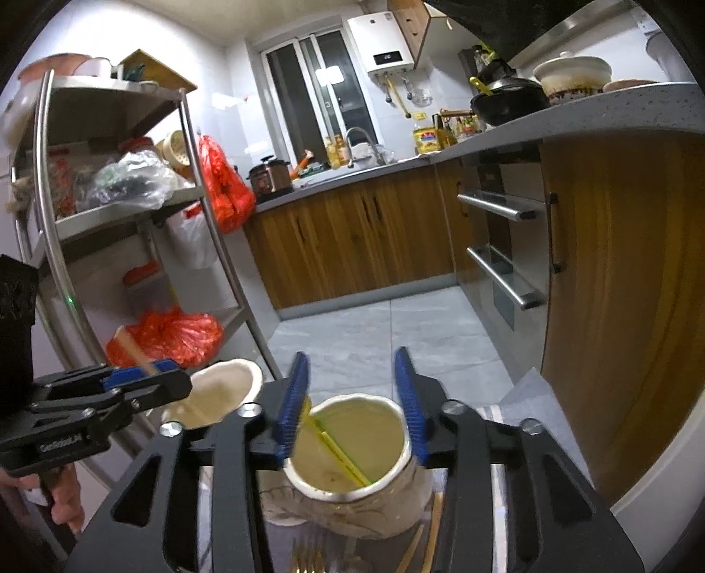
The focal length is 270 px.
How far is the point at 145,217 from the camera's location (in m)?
0.71

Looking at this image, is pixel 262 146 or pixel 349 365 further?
pixel 262 146

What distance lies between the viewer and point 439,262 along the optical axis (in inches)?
60.22

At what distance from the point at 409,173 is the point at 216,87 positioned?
1.51m

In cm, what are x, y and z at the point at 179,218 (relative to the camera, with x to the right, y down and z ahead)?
(-63.1, -26.5, 81.7)

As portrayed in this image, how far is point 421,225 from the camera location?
145.4 centimetres

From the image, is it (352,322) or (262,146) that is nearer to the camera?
(352,322)

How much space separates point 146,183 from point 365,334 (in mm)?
1185

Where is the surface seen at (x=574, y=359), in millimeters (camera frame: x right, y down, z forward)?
(415, 127, 372)

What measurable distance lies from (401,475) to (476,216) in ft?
3.12

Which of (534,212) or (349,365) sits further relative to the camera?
(349,365)

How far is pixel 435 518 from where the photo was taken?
14.4 cm

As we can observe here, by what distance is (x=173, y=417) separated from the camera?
0.14 m

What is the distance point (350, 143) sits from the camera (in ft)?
6.01

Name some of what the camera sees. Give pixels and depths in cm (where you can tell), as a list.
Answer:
- fork (306, 559)
- yellow-green stick (342, 458): 15.2 cm

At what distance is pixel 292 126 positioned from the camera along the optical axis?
6.229 feet

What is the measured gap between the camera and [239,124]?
1656mm

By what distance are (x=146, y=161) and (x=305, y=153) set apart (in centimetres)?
170.1
